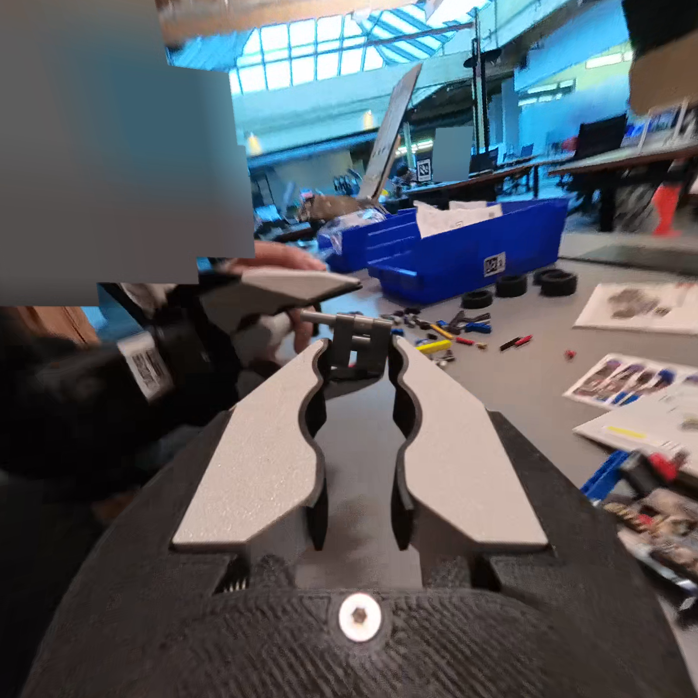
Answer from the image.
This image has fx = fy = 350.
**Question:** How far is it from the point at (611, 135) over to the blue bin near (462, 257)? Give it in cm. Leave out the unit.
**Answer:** 445.5

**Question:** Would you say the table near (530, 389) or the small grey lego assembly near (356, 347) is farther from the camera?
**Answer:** table

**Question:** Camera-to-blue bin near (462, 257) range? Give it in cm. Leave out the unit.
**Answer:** 54.8

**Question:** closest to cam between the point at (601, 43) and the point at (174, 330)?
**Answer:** point at (174, 330)

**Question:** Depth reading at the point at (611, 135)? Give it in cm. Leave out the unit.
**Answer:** 364.3

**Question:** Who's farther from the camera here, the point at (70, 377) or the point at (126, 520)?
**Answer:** point at (70, 377)

